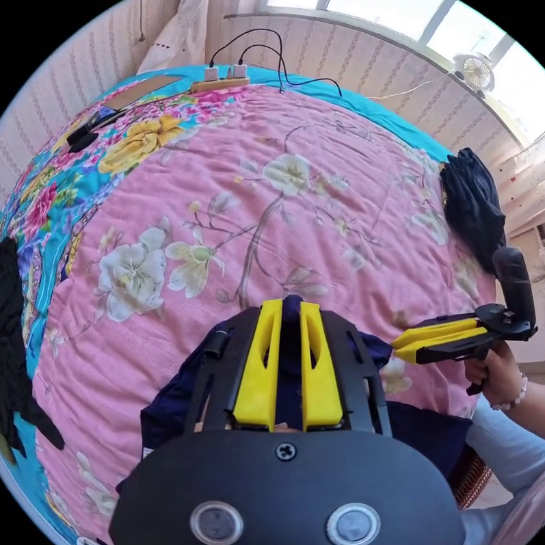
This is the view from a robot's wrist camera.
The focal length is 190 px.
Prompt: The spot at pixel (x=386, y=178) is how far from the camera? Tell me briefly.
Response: 354 millimeters.

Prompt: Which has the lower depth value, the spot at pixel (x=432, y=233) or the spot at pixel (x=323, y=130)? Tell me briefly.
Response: The spot at pixel (x=432, y=233).

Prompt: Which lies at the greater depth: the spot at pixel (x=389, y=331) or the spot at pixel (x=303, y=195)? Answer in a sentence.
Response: My answer is the spot at pixel (x=303, y=195).

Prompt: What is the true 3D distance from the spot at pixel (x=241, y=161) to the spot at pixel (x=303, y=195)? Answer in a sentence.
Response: The distance is about 128 millimeters.

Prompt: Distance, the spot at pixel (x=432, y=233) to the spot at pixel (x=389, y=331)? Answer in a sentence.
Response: It comes to 243 millimeters.

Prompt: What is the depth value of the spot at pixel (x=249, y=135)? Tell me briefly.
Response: Maybe 347 millimeters.

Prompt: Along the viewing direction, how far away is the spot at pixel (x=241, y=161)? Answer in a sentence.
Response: It's roughly 312 millimeters from the lens.

